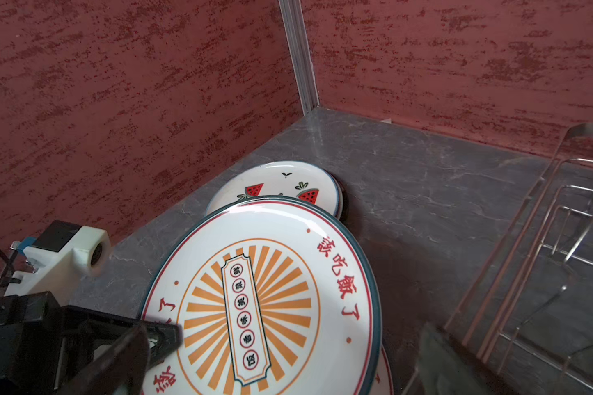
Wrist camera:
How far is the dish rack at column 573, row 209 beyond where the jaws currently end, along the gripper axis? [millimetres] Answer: About 209 millimetres, forward only.
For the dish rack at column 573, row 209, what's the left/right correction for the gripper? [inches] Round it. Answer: 14 inches right to line up with the dish rack at column 573, row 209.
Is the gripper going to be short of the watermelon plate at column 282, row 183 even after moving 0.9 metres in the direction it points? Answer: No.
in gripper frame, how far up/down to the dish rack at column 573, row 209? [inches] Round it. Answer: For the arm to point straight at the dish rack at column 573, row 209, its up/down shift in the gripper's own frame is 3 inches down.
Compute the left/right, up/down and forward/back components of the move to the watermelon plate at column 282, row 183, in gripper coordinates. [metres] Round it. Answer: In the tool frame, the offset from the fingertips to the watermelon plate at column 282, row 183 is 0.01 metres right, 0.12 metres down and 0.35 metres forward.
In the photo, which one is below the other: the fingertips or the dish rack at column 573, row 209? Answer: The fingertips appear below the dish rack at column 573, row 209 in the photo.
